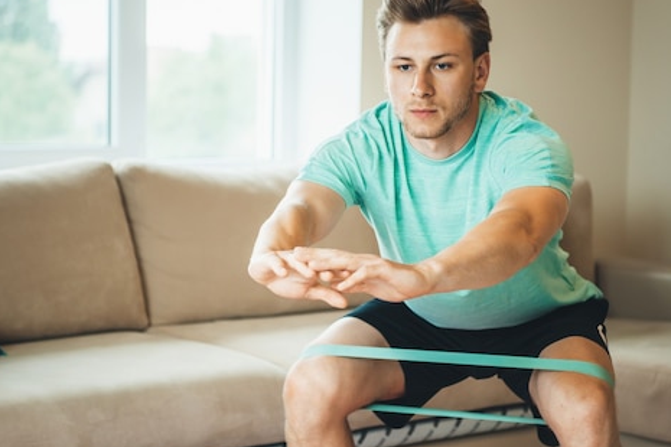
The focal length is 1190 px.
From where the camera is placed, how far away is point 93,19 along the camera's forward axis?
3.76m

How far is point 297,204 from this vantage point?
2.40 meters

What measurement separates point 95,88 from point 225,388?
1.47 meters

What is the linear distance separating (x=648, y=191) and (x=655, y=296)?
3.01 ft

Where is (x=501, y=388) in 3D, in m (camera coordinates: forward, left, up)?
(3.13, -0.44, -0.43)

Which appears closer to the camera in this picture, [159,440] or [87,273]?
[159,440]

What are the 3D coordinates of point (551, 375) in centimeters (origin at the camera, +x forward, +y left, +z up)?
(234, -42, -30)

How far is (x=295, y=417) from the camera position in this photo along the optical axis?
94.1 inches

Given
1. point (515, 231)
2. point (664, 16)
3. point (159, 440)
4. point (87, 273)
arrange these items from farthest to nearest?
point (664, 16) → point (87, 273) → point (159, 440) → point (515, 231)

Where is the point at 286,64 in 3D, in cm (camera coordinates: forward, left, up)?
(422, 17, 57)

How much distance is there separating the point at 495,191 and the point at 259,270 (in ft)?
1.91

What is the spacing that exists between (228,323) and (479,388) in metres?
0.73

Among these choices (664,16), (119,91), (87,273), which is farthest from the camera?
(664,16)

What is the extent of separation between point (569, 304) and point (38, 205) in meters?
1.41

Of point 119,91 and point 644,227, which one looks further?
point 644,227

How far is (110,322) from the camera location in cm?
316

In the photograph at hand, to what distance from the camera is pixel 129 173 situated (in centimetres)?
333

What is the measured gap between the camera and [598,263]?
401 cm

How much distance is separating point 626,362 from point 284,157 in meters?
1.58

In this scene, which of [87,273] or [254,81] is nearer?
[87,273]

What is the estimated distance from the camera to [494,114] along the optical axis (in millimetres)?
2555

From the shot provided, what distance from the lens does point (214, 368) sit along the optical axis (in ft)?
9.00

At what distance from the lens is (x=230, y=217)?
3414 mm
